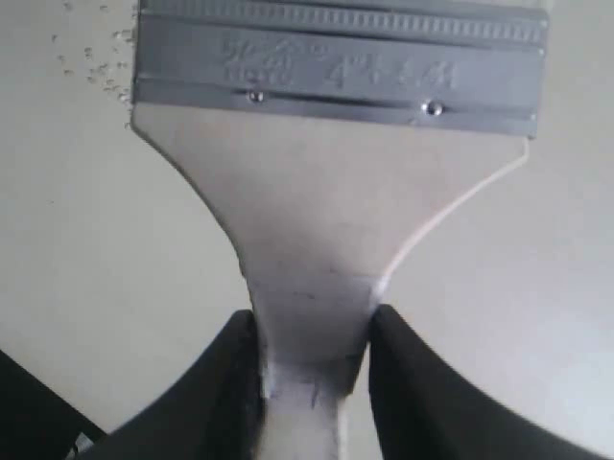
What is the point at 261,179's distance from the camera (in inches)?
3.69

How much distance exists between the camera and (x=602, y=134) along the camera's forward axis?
295 mm

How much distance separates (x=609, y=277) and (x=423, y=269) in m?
0.122

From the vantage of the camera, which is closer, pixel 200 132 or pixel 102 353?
pixel 200 132

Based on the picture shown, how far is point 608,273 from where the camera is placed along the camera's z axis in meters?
0.309

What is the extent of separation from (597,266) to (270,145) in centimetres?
29.5

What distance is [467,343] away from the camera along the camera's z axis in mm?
311

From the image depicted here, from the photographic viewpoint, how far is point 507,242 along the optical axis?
30.3 centimetres

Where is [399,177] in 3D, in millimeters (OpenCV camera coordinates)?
(19, -7, 93)

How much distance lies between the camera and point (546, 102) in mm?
290

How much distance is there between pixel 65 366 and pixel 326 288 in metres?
0.266

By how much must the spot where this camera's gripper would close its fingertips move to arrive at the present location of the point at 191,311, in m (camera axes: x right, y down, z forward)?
(-0.073, 0.029, 0.178)

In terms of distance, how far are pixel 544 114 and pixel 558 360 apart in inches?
6.37

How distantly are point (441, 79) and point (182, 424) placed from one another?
0.074m

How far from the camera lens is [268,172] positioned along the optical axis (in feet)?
0.307

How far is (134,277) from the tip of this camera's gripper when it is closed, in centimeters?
20.3

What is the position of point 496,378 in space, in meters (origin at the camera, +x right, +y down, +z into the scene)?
(0.127, 0.110, 0.316)

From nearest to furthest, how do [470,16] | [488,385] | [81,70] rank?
[470,16] < [81,70] < [488,385]

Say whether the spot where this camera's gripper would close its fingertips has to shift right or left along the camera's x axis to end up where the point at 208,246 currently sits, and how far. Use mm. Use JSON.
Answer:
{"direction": "left", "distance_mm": 61}

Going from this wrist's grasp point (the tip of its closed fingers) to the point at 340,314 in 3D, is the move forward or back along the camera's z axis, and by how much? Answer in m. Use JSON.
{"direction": "back", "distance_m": 0.021}

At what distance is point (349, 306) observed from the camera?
0.325 ft

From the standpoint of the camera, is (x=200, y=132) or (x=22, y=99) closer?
(x=200, y=132)

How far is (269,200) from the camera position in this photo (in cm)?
9.4

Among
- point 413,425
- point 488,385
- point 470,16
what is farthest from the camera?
point 488,385

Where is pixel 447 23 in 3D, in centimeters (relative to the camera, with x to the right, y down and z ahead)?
(2.7, -3.5, 8.9)

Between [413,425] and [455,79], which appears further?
[455,79]

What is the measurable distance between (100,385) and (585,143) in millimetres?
340
